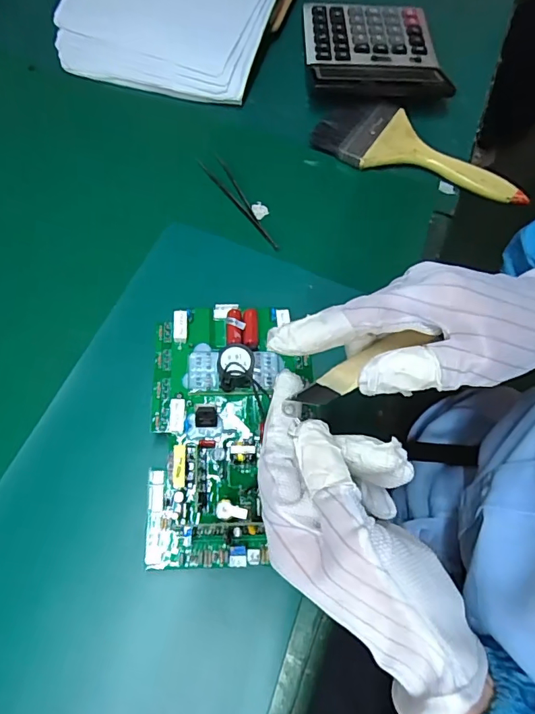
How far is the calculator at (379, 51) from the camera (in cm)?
50.9
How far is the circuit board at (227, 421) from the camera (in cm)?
31.0
